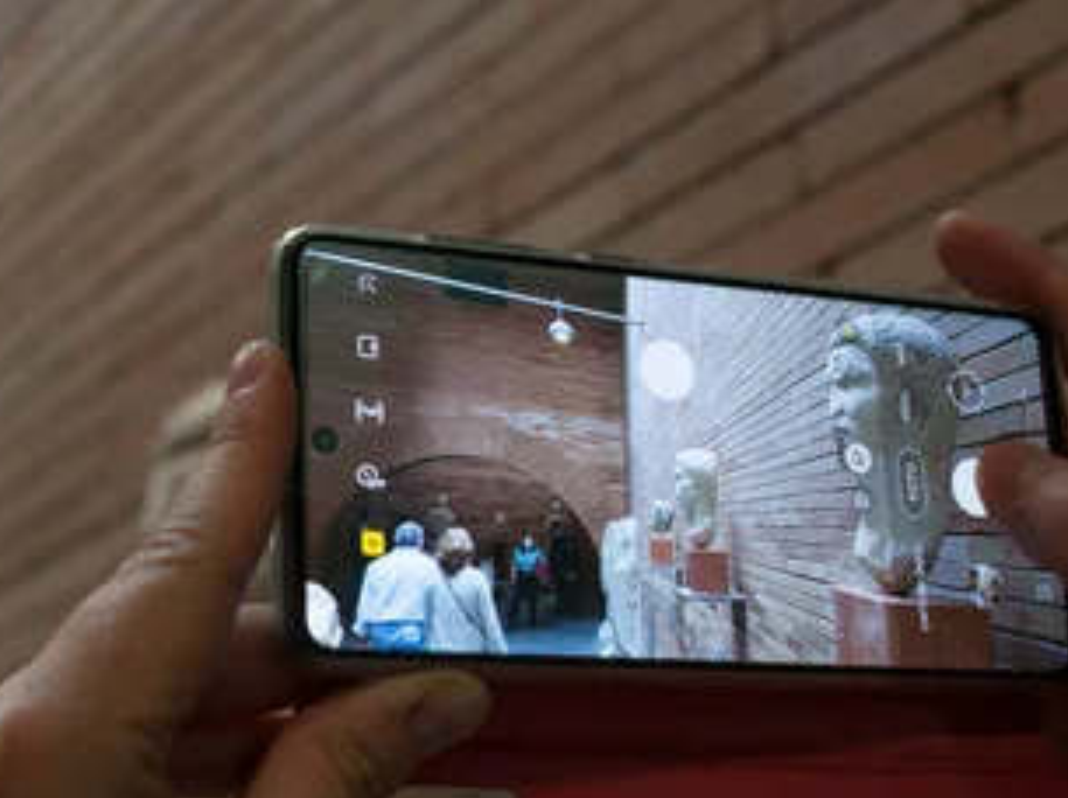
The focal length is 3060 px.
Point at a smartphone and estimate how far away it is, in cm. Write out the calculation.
Location: (653, 467)
Endpoints: (302, 425), (1059, 579)
Size in the image = √((1059 − 302)² + (579 − 425)²) = 773 px
Physical size ≈ 15.6 cm
Distance from the camera = focal length × physical size / size in the image = 3060 × 15.6 / 773 = 61.8 cm
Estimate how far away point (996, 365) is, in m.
0.652
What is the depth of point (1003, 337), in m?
0.653
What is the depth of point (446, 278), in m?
0.612
